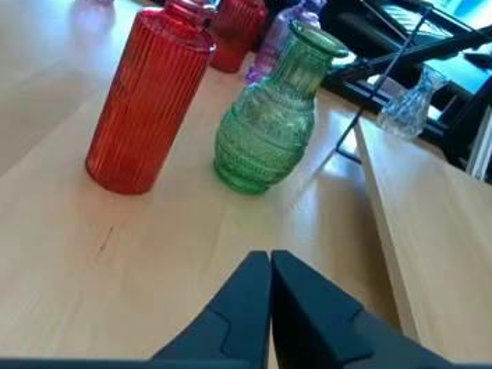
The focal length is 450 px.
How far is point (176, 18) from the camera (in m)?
0.260
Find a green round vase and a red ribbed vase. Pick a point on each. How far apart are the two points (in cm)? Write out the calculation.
Green round vase: pixel (275, 112), depth ≈ 34.0 cm
Red ribbed vase: pixel (148, 103), depth ≈ 27.5 cm
Offset across the image ≈ 8.5 cm
Depth offset = 34.0 - 27.5 = 6.5 cm
Straight-line distance = sqrt(offset across the image^2 + depth offset^2) = sqrt(8.5^2 + 6.5^2) = 10.7 cm
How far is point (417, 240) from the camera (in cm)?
34.4
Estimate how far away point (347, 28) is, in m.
1.001
